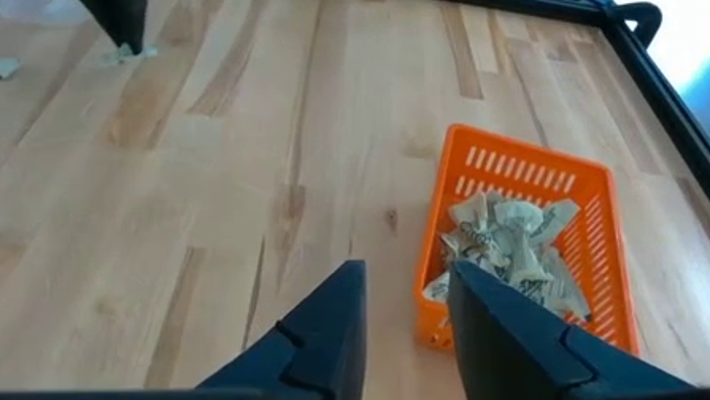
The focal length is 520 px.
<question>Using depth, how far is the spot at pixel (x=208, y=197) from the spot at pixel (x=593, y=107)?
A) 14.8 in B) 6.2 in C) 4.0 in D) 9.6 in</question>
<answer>A) 14.8 in</answer>
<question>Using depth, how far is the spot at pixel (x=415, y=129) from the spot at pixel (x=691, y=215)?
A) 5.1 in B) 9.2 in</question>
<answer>B) 9.2 in</answer>
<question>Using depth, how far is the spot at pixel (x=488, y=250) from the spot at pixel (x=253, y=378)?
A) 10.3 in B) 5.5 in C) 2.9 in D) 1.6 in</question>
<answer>A) 10.3 in</answer>
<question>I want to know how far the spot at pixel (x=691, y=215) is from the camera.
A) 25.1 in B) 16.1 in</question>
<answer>B) 16.1 in</answer>
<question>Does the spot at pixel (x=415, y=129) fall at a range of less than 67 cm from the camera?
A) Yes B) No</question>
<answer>A) Yes</answer>
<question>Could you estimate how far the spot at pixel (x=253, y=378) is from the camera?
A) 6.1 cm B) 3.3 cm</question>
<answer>A) 6.1 cm</answer>
